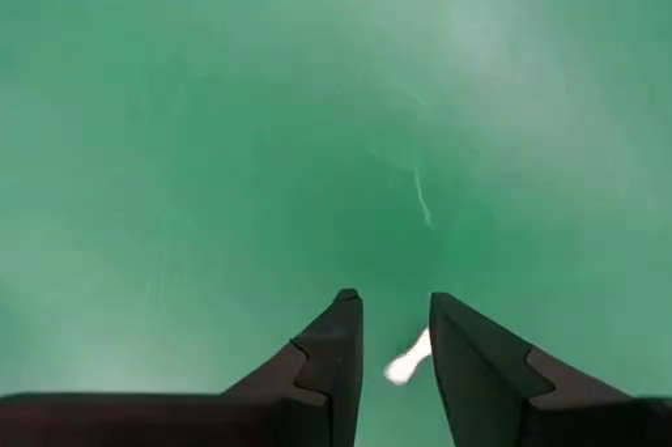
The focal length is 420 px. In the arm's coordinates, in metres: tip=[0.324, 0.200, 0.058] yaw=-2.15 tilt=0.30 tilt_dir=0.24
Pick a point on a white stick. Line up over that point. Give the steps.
White stick: at (407, 356)
Going straight down, the gripper lands at: (415, 266)
Gap right in the picture: about -0.002 m
Gap up in the picture: about -0.036 m
Picture right, in the arm's axes = (cos(yaw), sin(yaw)) = (cos(-2.15), sin(-2.15)) = (-0.547, -0.837)
Picture up, in the arm's axes = (-sin(yaw), cos(yaw)) = (0.837, -0.547)
Move = gap right * picture right + gap up * picture up = -0.002 * (-0.547, -0.837) + (-0.036) * (0.837, -0.547) = (-0.029, 0.021) m
New position = tip + move = (0.324, 0.200) + (-0.029, 0.021) = (0.295, 0.221) m
Distance to move = sqrt((-0.029)^2 + 0.021^2) = 0.036 m
Lined up already (within 0.02 m)? 0.036 >= 0.02, so no
